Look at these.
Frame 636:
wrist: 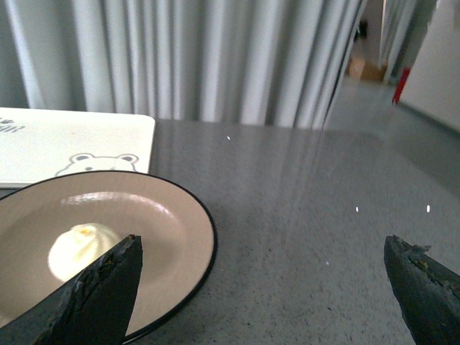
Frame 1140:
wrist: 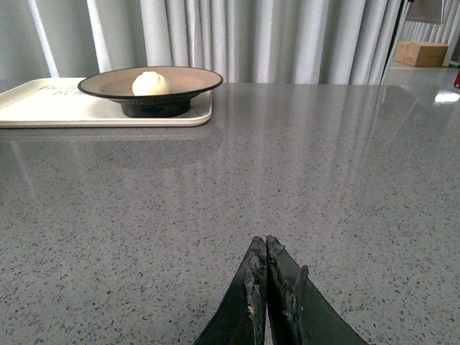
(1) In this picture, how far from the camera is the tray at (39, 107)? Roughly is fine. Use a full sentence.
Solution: By my estimate, the tray at (39, 107) is 50cm from the camera.
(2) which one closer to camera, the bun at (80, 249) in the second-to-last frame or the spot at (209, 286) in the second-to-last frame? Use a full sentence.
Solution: In the comparison between the bun at (80, 249) in the second-to-last frame and the spot at (209, 286) in the second-to-last frame, the closer to the camera is the bun at (80, 249) in the second-to-last frame.
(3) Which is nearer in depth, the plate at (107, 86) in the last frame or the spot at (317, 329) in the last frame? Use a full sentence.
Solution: Between the plate at (107, 86) in the last frame and the spot at (317, 329) in the last frame, the one that comes first in depth is the spot at (317, 329) in the last frame.
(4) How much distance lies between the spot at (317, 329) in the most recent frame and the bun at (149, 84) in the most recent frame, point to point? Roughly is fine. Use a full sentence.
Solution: Going straight from the spot at (317, 329) in the most recent frame to the bun at (149, 84) in the most recent frame covers 45cm.
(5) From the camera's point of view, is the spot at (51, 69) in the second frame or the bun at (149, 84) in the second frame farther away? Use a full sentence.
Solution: Between the bun at (149, 84) in the second frame and the spot at (51, 69) in the second frame, the object deeper in the scene is the spot at (51, 69) in the second frame.
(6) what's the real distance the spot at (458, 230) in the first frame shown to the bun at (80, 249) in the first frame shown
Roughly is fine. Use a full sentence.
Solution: The real-world distance between the spot at (458, 230) in the first frame shown and the bun at (80, 249) in the first frame shown is approximately 52cm.
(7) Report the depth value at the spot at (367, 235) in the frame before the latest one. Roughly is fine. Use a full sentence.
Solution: The camera sees the spot at (367, 235) in the frame before the latest one at a depth of 40cm.
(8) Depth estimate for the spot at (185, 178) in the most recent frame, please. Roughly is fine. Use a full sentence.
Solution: The camera is separated from the spot at (185, 178) in the most recent frame by 31cm.
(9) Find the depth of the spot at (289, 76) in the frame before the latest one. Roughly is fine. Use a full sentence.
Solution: The depth of the spot at (289, 76) in the frame before the latest one is 68cm.
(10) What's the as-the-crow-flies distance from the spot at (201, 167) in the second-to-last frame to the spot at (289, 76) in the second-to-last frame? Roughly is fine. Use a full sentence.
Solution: The spot at (201, 167) in the second-to-last frame and the spot at (289, 76) in the second-to-last frame are 33cm apart.
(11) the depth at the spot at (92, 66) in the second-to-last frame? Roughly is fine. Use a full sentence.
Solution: The camera sees the spot at (92, 66) in the second-to-last frame at a depth of 60cm.
